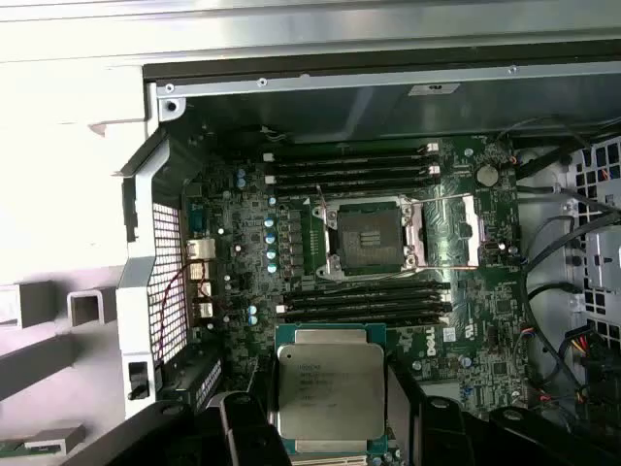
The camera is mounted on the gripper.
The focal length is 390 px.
> Estimate the distance between the camera and the point at (451, 230).
359 mm.
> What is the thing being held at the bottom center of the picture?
A computer processor
> What's the distance to the green board at (456, 350) from the camera position?
357 mm.
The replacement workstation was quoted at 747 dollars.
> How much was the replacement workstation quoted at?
747 dollars
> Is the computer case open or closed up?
The case is open, with its insides showing.
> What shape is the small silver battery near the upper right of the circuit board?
It is round, like a coin.
